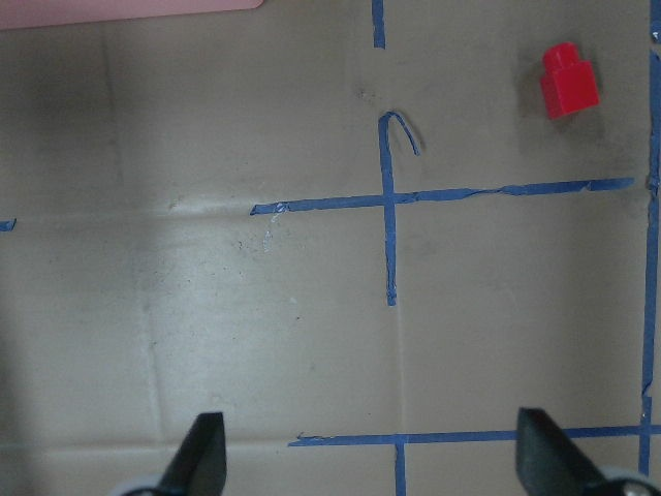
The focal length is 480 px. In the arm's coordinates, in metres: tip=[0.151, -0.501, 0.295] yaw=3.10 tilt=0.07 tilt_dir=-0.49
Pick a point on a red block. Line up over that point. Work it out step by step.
Red block: at (570, 92)
Spot straight below the gripper: (365, 281)
Gap right in the picture ≈ 0.172 m
Gap up in the picture ≈ 0.161 m
Picture right, in the arm's axes = (cos(yaw), sin(yaw)) = (cos(3.10), sin(3.10)) = (-0.999, 0.042)
Picture up, in the arm's axes = (-sin(yaw), cos(yaw)) = (-0.042, -0.999)
Move = gap right × picture right + gap up × picture up = 0.172 × (-0.999, 0.042) + 0.161 × (-0.042, -0.999) = (-0.179, -0.154) m
New position = tip + move = (0.151, -0.501) + (-0.179, -0.154) = (-0.028, -0.655) m
Length of the move = √((-0.179)² + (-0.154)²) = 0.236 m
Lined up before the move (within 0.02 m)? 0.236 ≥ 0.02, so no
